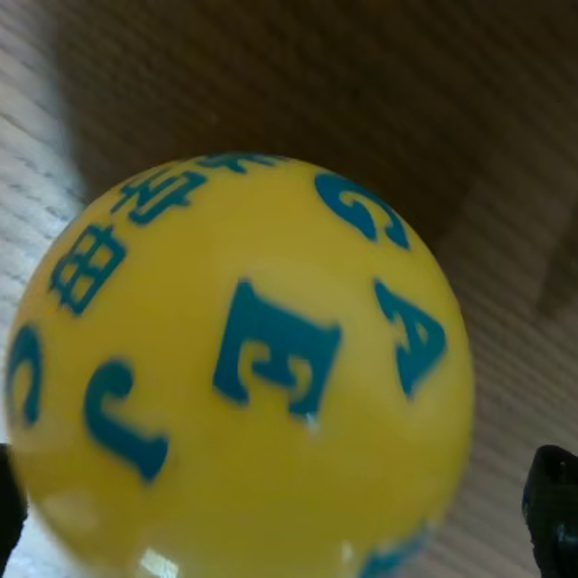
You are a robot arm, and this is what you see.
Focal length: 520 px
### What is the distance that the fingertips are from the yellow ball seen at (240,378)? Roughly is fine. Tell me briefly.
The yellow ball seen at (240,378) lies roughly 5 cm from the fingertips.

